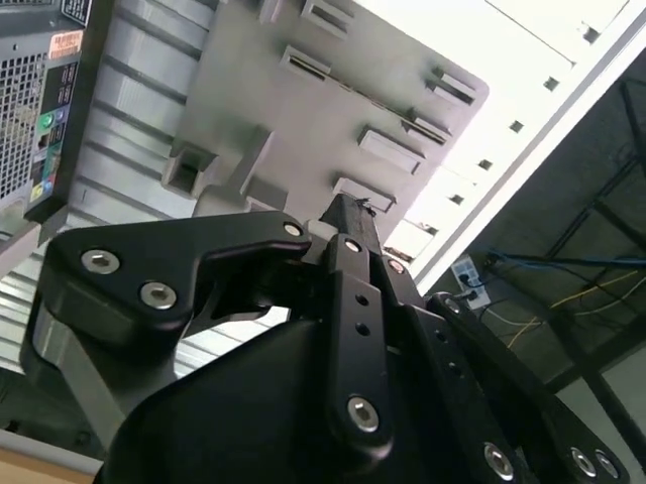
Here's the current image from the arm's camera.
Of the pair the surface at (x=541, y=374) and the surface at (x=301, y=17), the one farther out is the surface at (x=541, y=374).
Of the pair the surface at (x=612, y=116) and the surface at (x=312, y=112), the one farther out is the surface at (x=612, y=116).
Of the pair the surface at (x=427, y=93) and the surface at (x=604, y=140), the one farther out is the surface at (x=604, y=140).
The picture puts the surface at (x=240, y=332) at a depth of 48cm.
The direct distance between the surface at (x=612, y=116) and the surface at (x=541, y=374) works out to 106cm.
The distance of the surface at (x=301, y=17) from the surface at (x=312, y=112) is about 7cm.
Measured point to point, the surface at (x=427, y=93) and the surface at (x=604, y=140) are 110cm apart.
